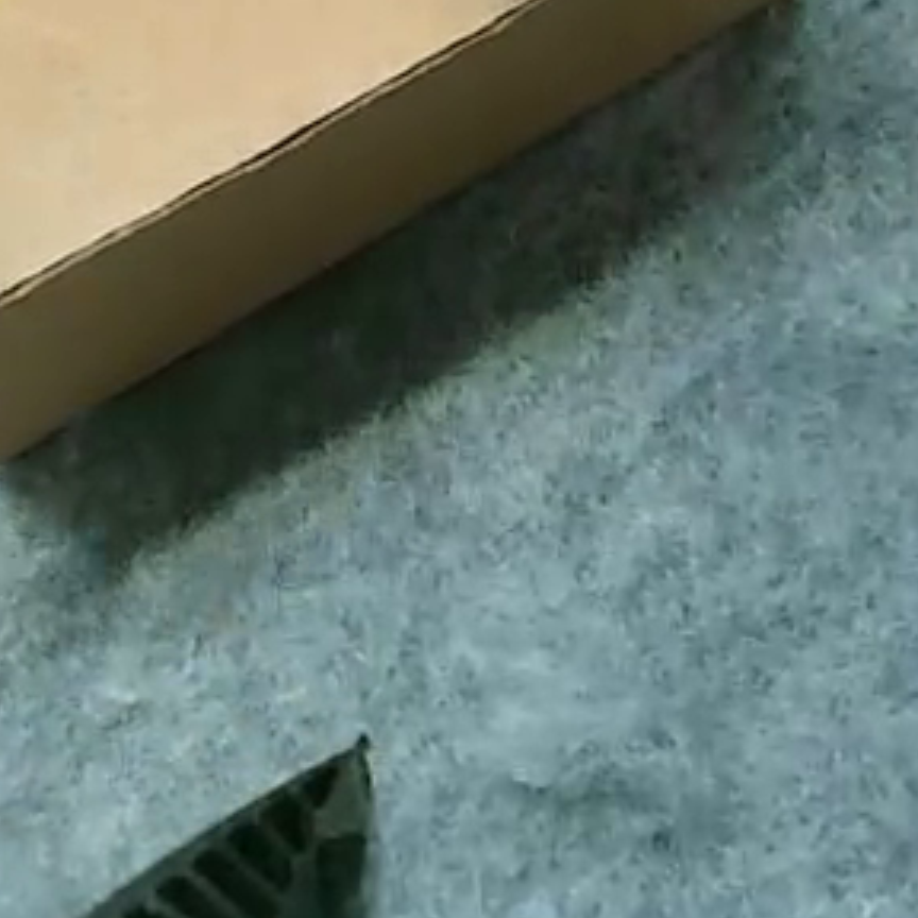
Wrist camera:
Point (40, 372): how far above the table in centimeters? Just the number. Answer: 2.3
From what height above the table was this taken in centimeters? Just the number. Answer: 20.1
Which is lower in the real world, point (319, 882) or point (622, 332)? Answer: point (622, 332)
